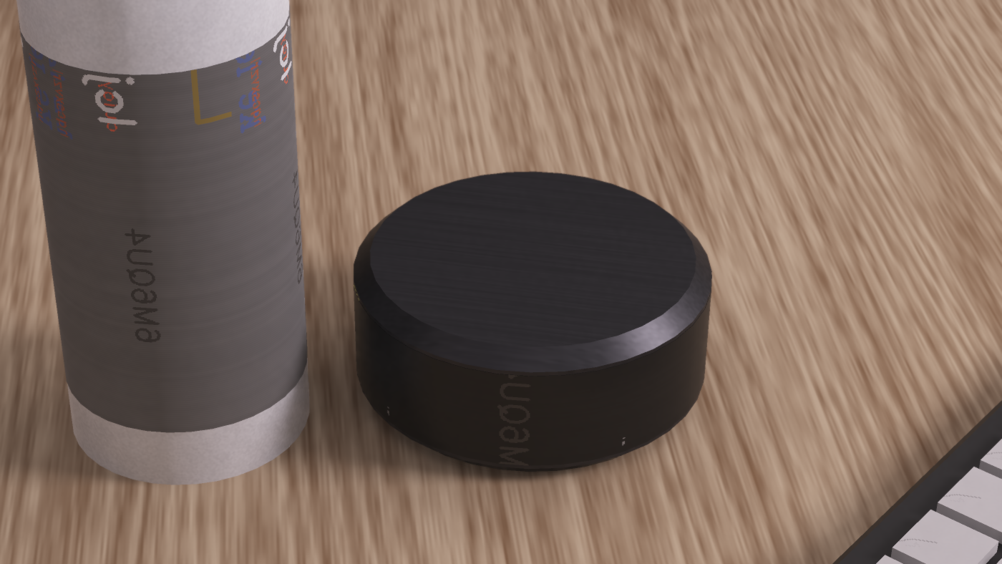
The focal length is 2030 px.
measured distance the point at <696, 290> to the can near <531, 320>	41 millimetres
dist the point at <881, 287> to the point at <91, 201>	216 millimetres
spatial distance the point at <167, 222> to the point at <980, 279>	227 millimetres
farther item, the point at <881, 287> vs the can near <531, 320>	the point at <881, 287>
